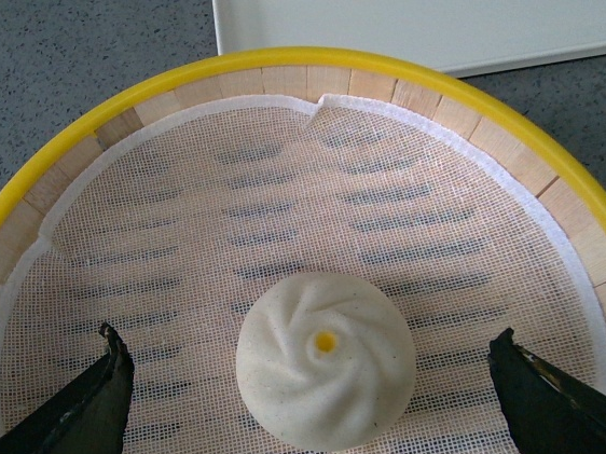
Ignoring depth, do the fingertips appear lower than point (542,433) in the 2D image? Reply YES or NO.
NO

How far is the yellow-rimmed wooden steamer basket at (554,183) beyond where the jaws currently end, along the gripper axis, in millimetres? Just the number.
61

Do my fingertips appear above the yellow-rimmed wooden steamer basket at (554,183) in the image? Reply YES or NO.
NO

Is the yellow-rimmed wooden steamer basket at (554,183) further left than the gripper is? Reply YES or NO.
NO

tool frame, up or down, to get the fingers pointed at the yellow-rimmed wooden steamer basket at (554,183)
up

